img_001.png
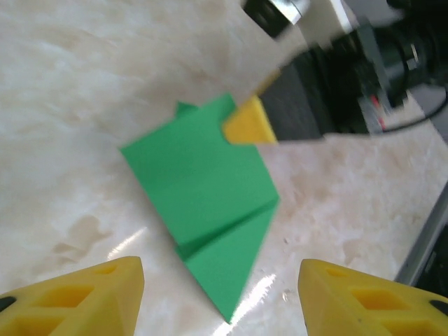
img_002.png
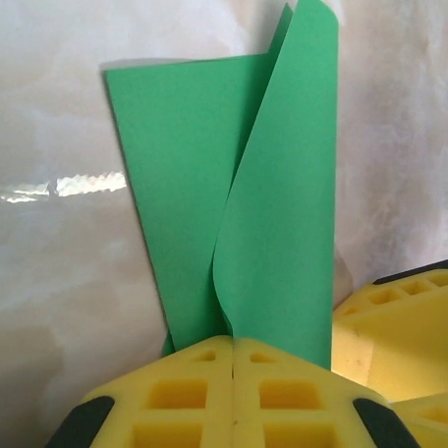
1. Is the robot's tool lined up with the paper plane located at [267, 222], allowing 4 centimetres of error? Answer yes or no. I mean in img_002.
Yes.
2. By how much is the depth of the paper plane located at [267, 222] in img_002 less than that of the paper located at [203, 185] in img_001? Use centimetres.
11.3 centimetres.
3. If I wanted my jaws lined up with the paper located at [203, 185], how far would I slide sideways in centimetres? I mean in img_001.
Left 1.4 centimetres.
